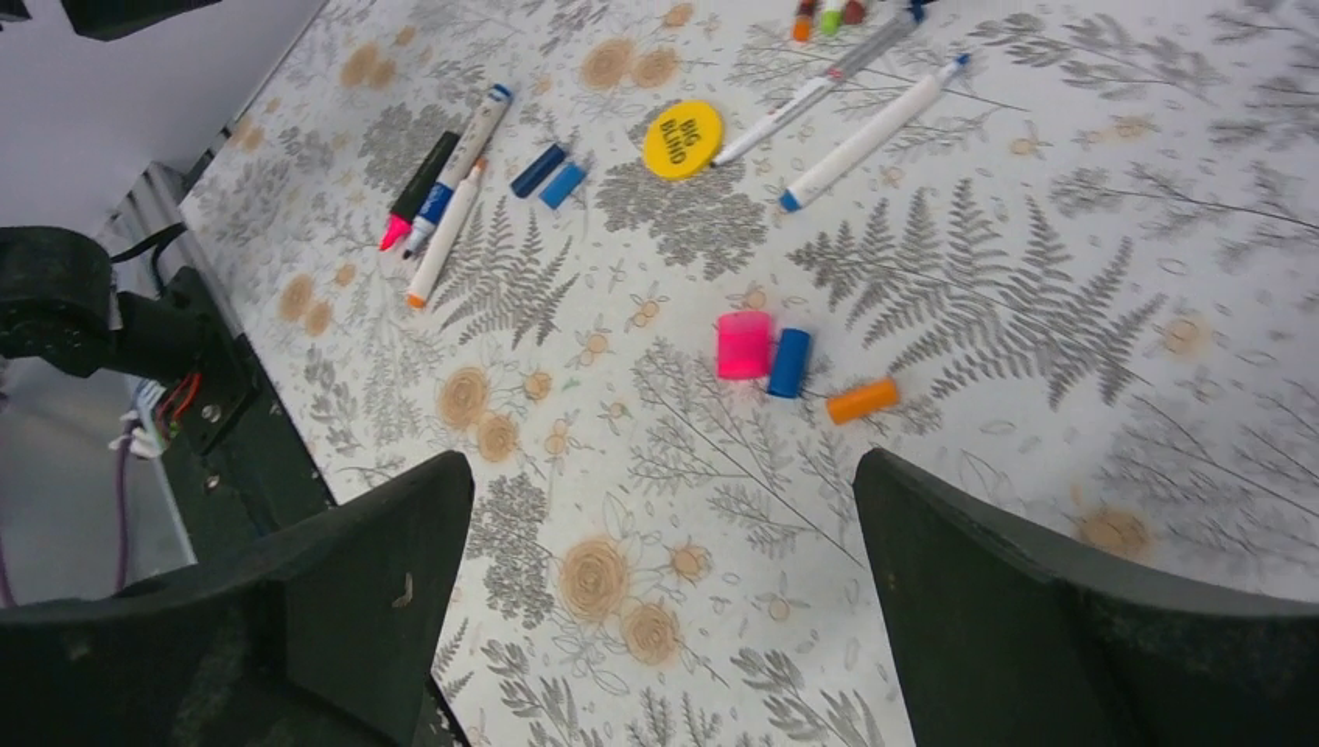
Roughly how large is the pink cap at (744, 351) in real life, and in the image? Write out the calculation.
Physical size: about 3.3 cm
Endpoints: (744, 312), (744, 378)
Size in the image = 378 - 312 = 66 px
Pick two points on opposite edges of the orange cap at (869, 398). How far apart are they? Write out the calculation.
Physical size: about 3.1 cm
Endpoints: (829, 413), (896, 389)
Size in the image = sqrt((896 - 829)^2 + (413 - 389)^2) = 71 px
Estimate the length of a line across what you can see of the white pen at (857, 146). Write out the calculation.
Physical size: about 11.3 cm
Endpoints: (782, 207), (968, 58)
Size in the image = sqrt((968 - 782)^2 + (207 - 58)^2) = 238 px
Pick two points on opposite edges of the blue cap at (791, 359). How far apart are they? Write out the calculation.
Physical size: about 3.3 cm
Endpoints: (781, 398), (799, 330)
Size in the image = sqrt((799 - 781)^2 + (398 - 330)^2) = 70 px
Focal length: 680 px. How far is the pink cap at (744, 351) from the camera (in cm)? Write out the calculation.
Distance from the camera = focal length * physical size / size in the image = 680 * 3.3 / 66 = 34.0 cm
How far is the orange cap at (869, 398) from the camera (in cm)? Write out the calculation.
Distance from the camera = focal length * physical size / size in the image = 680 * 3.1 / 71 = 29.7 cm
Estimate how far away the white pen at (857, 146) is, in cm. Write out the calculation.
Distance from the camera = focal length * physical size / size in the image = 680 * 11.3 / 238 = 32.3 cm
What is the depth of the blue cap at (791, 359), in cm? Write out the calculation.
Distance from the camera = focal length * physical size / size in the image = 680 * 3.3 / 70 = 32.1 cm
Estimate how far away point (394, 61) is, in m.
0.563
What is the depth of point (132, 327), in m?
0.501
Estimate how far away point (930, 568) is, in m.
0.108
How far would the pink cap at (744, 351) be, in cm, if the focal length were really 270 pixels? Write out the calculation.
Distance from the camera = focal length * physical size / size in the image = 270 * 3.3 / 66 = 13.5 cm
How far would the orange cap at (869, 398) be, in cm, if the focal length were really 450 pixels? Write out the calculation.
Distance from the camera = focal length * physical size / size in the image = 450 * 3.1 / 71 = 19.6 cm
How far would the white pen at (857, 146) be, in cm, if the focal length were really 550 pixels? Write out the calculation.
Distance from the camera = focal length * physical size / size in the image = 550 * 11.3 / 238 = 26.1 cm
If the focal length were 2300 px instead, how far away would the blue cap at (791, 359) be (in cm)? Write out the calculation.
Distance from the camera = focal length * physical size / size in the image = 2300 * 3.3 / 70 = 108.4 cm
